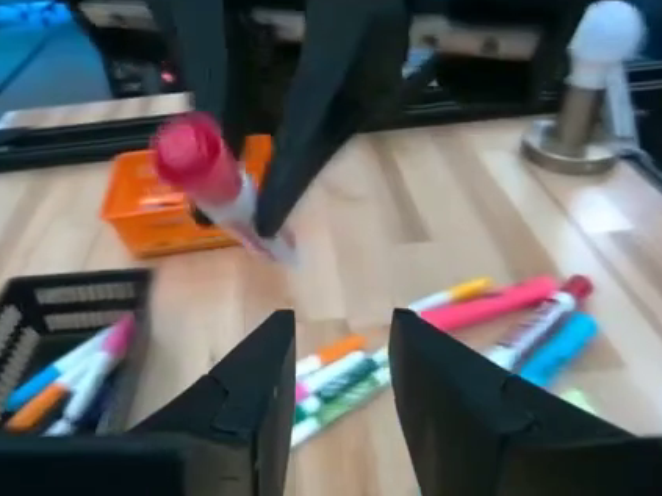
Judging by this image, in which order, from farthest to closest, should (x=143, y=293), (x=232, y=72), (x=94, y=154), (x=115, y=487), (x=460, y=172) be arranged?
1. (x=94, y=154)
2. (x=460, y=172)
3. (x=143, y=293)
4. (x=232, y=72)
5. (x=115, y=487)

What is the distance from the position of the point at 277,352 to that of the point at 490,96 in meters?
0.148

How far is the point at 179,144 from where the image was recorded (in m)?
0.110

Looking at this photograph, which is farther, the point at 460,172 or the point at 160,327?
the point at 460,172

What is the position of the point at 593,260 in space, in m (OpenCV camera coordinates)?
(0.214, 0.010, 0.427)

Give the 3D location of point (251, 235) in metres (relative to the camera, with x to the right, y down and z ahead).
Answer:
(-0.025, -0.004, 0.156)

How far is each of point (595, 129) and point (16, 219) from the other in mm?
617

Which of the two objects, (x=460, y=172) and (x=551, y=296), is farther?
(x=460, y=172)

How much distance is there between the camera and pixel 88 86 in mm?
2999

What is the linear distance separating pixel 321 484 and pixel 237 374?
9.70 inches

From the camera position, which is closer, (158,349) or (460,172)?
(158,349)

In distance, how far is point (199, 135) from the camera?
11.1cm

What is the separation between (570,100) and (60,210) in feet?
1.766

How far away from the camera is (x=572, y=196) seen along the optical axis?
19.66 inches

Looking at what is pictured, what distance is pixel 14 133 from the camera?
629 mm

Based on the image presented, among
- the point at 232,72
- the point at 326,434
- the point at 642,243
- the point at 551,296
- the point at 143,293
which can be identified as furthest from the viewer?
the point at 642,243

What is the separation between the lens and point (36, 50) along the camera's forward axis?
3608mm

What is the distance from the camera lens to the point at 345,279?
421 mm

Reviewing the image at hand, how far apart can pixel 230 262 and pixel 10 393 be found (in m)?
0.194

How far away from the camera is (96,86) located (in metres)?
2.989

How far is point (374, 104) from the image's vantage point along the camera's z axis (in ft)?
0.613

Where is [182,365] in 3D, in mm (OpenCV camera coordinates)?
(-107, 84, 359)

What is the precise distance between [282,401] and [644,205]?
506mm
